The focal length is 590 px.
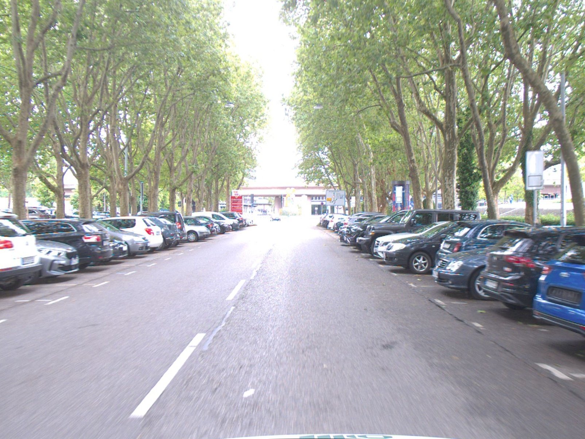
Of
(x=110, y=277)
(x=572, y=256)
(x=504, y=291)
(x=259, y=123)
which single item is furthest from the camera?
(x=259, y=123)

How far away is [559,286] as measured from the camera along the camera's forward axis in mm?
6995

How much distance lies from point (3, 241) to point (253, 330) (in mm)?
6395

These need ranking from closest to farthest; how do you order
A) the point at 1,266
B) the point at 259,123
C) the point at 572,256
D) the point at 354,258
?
the point at 572,256
the point at 1,266
the point at 354,258
the point at 259,123

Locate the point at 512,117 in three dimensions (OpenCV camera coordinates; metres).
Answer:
(19.80, -8.77, 52.35)

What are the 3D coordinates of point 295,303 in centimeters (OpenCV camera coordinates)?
(6, 142, 1051)

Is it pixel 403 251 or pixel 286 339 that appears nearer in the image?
pixel 286 339

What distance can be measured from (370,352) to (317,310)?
3155mm

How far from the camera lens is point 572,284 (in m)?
6.64

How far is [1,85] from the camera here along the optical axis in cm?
4820

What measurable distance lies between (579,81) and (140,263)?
27410 mm

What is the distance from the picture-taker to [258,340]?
24.3 ft

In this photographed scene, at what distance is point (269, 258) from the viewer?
20643 millimetres

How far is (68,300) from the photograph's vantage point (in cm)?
1146

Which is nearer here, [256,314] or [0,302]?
[256,314]

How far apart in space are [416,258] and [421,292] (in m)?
3.94

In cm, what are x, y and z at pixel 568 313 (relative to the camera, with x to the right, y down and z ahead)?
(313, 101, 659)

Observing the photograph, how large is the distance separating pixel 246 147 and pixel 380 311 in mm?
69968

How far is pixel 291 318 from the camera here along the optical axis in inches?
355

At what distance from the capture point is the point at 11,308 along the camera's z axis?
34.7ft

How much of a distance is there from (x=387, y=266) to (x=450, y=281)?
678 centimetres

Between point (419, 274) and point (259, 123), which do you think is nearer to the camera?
point (419, 274)

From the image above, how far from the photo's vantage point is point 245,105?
6244 centimetres
